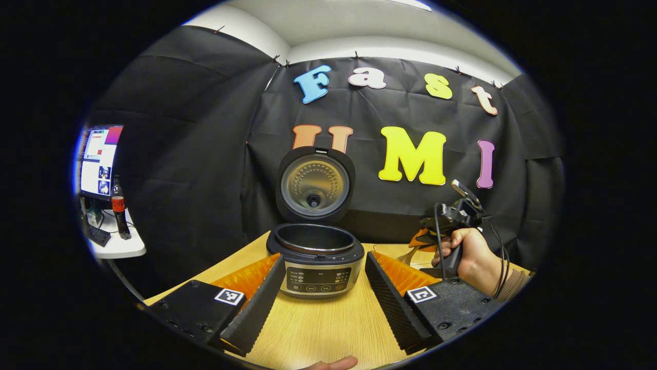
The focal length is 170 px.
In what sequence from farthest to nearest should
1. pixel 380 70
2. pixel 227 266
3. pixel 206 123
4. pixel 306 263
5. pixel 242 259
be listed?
pixel 380 70, pixel 206 123, pixel 242 259, pixel 227 266, pixel 306 263

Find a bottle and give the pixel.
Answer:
(118,205)

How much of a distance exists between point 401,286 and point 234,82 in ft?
3.738

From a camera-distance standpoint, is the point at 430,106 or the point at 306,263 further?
the point at 430,106

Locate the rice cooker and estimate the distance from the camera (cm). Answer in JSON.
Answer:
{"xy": [315, 263], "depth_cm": 24.3}

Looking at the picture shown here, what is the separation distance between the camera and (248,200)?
81.0 cm

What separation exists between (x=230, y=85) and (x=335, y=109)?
0.659 meters

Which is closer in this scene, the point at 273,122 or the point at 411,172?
the point at 411,172

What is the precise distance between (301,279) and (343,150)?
648 millimetres

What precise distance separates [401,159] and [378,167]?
0.118 m

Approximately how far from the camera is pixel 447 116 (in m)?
0.597

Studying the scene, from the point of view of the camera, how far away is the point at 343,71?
0.774m

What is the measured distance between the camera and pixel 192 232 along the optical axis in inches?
21.95

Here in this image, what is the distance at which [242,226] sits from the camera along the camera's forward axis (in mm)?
806

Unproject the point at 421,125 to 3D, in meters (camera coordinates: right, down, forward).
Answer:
(0.457, -0.335, 0.645)

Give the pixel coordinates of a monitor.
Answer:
(97,162)

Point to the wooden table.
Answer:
(328, 329)

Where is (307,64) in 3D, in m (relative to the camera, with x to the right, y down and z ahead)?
(-0.142, -0.985, 0.841)

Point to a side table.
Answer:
[120,249]

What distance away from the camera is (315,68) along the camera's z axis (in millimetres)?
826

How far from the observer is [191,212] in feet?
1.860

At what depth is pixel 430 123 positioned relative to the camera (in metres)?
0.629
